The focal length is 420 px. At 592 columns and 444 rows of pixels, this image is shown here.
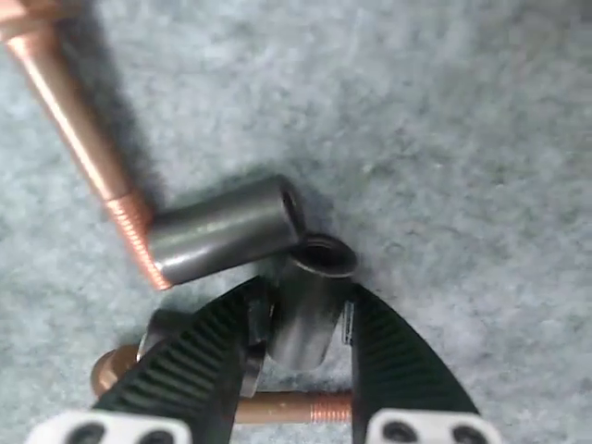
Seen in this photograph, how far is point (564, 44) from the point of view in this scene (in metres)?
0.09

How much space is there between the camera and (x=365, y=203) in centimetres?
10.7

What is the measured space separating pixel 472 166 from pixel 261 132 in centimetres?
5.2

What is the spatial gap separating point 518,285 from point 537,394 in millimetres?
50

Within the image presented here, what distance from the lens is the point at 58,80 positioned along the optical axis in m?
0.08

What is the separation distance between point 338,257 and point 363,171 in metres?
0.02

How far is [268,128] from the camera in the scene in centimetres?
9.8

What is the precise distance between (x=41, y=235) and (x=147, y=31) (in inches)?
2.48

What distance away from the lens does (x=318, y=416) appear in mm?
135

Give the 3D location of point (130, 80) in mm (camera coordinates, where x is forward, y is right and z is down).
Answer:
(93, -39, -31)

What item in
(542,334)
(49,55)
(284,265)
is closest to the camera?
(49,55)

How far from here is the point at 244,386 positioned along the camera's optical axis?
0.11 metres

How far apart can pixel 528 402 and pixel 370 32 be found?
0.13 meters

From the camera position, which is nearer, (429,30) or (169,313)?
(429,30)

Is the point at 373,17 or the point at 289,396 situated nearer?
the point at 373,17

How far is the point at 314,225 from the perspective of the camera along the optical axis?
0.11m

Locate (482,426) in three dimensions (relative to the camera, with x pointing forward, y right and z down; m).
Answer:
(0.074, 0.032, 0.036)

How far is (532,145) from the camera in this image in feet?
0.33

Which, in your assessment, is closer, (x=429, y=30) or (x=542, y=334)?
(x=429, y=30)

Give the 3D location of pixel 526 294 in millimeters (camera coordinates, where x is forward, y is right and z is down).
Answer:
(121, 64, 21)

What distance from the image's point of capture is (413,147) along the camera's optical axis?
100 mm

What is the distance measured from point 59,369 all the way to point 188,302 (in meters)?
0.06

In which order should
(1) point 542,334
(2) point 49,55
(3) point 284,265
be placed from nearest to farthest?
(2) point 49,55, (3) point 284,265, (1) point 542,334
